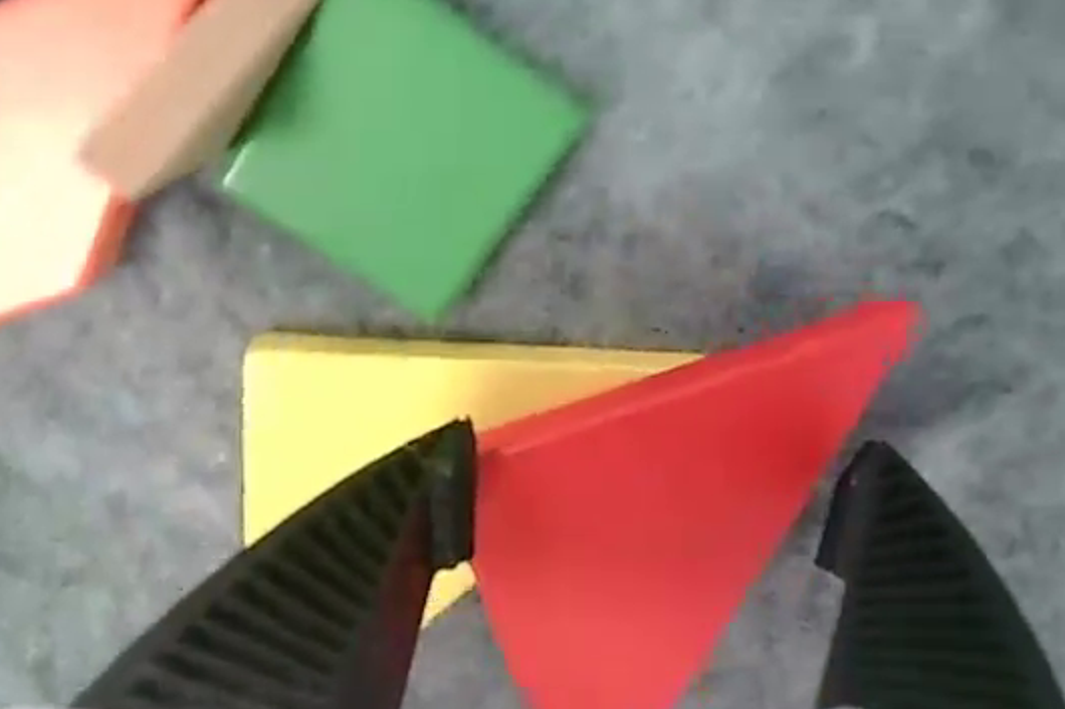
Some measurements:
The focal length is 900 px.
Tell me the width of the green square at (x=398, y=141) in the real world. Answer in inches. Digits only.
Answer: 1.3
